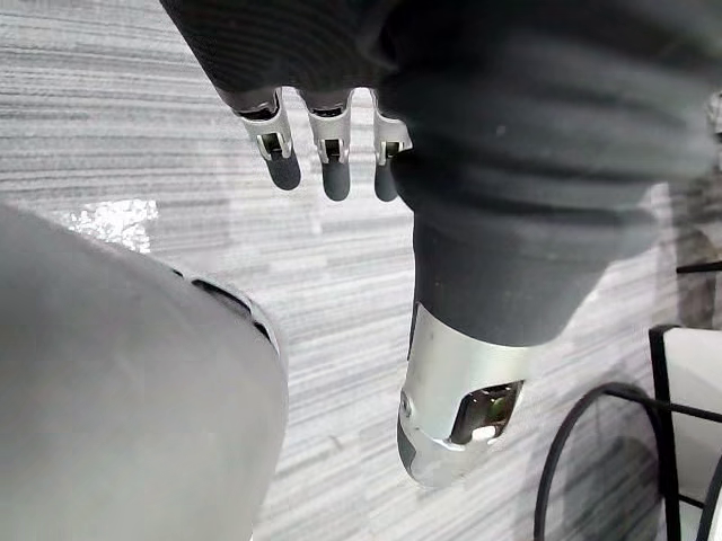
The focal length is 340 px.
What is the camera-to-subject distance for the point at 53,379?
0.097 metres

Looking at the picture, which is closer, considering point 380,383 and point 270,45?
point 270,45

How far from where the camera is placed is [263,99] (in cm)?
11.6

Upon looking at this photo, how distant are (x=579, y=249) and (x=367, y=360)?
679 mm

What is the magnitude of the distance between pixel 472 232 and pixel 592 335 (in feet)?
4.131

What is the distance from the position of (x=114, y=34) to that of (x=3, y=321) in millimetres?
650

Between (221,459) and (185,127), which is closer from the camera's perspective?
(221,459)

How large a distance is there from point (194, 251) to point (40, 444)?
1.745 feet

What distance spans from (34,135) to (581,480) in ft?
4.958

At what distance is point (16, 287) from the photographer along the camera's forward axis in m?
0.101

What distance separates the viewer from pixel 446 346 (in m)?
0.085

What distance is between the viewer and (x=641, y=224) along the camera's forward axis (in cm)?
6.1

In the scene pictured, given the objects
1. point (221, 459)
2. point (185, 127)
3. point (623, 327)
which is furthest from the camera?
point (623, 327)

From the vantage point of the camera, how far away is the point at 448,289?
0.248ft

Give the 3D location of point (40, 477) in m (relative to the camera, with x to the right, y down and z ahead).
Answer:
(-0.086, 0.051, 0.087)

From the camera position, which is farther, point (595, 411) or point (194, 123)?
point (595, 411)

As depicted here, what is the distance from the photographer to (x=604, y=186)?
0.182 ft

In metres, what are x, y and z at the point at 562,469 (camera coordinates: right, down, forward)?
(0.568, 0.558, 1.012)

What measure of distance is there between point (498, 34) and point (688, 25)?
0.023m

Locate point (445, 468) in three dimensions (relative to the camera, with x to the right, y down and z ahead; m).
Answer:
(0.024, 0.060, 0.110)

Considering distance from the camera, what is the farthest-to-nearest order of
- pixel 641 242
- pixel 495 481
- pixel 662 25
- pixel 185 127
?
1. pixel 495 481
2. pixel 185 127
3. pixel 641 242
4. pixel 662 25

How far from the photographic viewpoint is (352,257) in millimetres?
705

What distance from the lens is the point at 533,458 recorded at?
3.119 ft
